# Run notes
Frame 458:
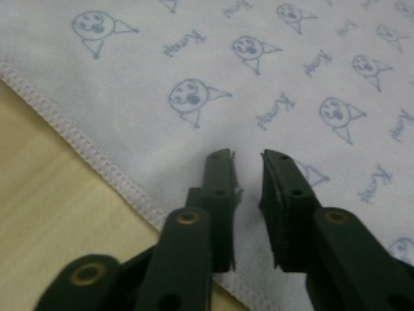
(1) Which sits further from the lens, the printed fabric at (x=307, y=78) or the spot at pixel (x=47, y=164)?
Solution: printed fabric at (x=307, y=78)
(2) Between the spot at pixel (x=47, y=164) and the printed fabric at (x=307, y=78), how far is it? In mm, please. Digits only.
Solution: 154
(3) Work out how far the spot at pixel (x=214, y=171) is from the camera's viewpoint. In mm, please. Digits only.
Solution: 90
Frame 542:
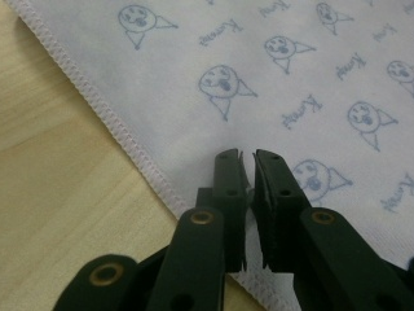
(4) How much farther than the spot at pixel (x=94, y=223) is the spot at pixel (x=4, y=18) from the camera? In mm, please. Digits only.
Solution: 34
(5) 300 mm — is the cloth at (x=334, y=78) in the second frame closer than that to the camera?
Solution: yep
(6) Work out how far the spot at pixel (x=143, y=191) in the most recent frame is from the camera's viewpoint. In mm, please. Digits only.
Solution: 96
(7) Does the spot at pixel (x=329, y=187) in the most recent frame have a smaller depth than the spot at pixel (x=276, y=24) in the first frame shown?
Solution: yep
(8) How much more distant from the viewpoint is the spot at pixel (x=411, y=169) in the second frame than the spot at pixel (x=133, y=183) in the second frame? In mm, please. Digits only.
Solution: 40
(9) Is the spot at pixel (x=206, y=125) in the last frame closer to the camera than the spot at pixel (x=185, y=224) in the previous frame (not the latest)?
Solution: nope
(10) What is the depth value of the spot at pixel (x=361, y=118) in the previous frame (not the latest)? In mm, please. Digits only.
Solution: 176
